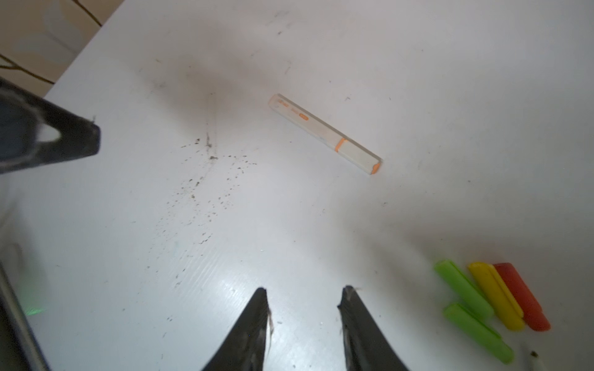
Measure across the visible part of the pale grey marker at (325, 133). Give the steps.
Physical size ≈ 14.0 cm
Opposite edges: (270, 98), (379, 169)
Size in pixels = √((379 − 270)² + (169 − 98)²) = 130 px
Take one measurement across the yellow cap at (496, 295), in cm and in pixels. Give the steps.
Physical size ≈ 1.5 cm
Opposite edges: (489, 300), (508, 288)
Size in pixels = √((508 − 489)² + (300 − 288)²) = 22 px
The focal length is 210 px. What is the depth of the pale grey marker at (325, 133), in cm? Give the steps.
Depth = focal length × physical size / size in pixels = 210 × 14.0 / 130 = 22.6 cm
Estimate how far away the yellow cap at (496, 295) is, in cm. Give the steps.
Depth = focal length × physical size / size in pixels = 210 × 1.5 / 22 = 14.3 cm
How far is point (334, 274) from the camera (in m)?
0.18
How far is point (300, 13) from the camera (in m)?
0.26
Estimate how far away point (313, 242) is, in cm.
18.9
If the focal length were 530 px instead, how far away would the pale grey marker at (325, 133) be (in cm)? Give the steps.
Depth = focal length × physical size / size in pixels = 530 × 14.0 / 130 = 57.1 cm
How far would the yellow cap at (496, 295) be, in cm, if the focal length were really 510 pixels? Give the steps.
Depth = focal length × physical size / size in pixels = 510 × 1.5 / 22 = 34.8 cm
